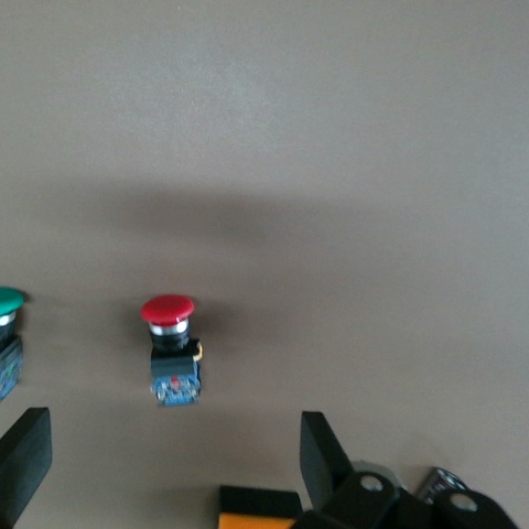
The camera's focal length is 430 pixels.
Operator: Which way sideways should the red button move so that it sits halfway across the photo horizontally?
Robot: Right
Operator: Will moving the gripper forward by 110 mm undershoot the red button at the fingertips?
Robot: Yes
